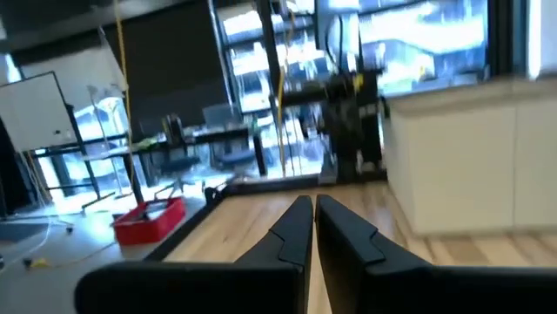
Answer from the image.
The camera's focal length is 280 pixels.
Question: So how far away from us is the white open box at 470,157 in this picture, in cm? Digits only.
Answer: 39.5

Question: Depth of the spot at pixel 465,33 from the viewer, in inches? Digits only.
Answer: 119.6

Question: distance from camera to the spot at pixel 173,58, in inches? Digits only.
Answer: 132.2

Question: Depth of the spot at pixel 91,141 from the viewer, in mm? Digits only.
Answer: 3750

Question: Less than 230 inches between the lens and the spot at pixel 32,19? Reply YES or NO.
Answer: YES.

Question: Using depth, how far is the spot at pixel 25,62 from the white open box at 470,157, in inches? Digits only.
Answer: 197.6

